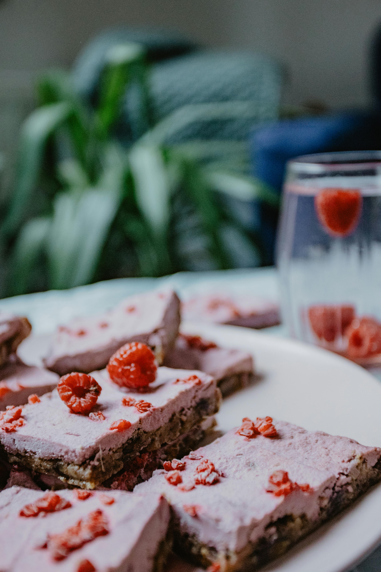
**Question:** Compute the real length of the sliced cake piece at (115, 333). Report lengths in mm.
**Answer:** About 76mm, I think.

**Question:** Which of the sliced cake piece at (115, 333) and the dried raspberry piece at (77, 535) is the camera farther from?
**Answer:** That would be the sliced cake piece.

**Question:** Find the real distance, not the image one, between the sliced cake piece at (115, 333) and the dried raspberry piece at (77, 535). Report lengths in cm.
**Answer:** I'd say 14.0cm.

